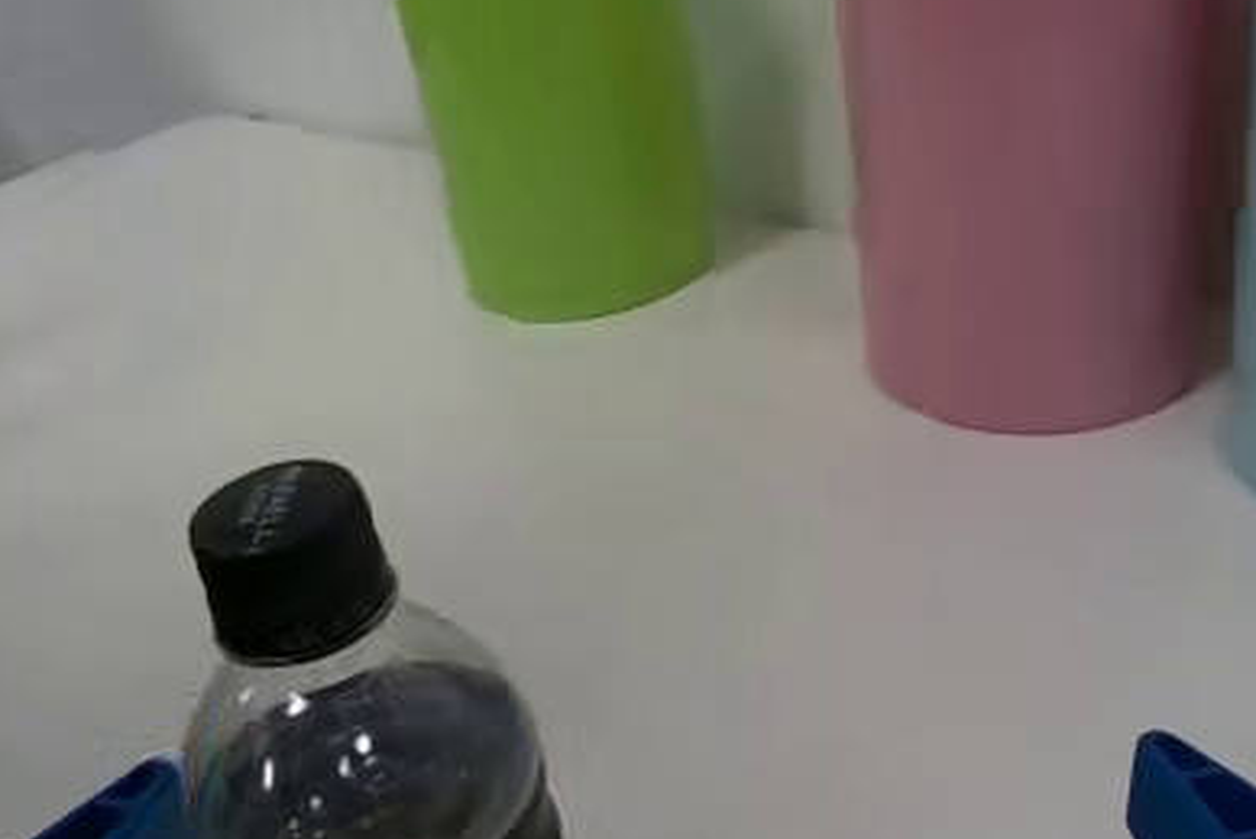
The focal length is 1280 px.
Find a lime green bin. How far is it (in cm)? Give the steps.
Pixel: (551, 43)
Edges: (425, 104), (695, 71)
Size in the image = √((695 - 425)² + (104 - 71)²) = 272 px
Actual size ≈ 14.5 cm
Distance from the camera = focal length × actual size / size in the image = 1280 × 14.5 / 272 = 68.2 cm
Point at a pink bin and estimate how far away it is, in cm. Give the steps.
Pixel: (1034, 79)
Edges: (855, 142), (1220, 120)
Size in the image = √((1220 - 855)² + (142 - 120)²) = 366 px
Actual size ≈ 14.4 cm
Distance from the camera = focal length × actual size / size in the image = 1280 × 14.4 / 366 = 50.4 cm
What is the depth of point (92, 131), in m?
1.371
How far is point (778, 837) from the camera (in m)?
0.373
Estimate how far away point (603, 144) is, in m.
0.660
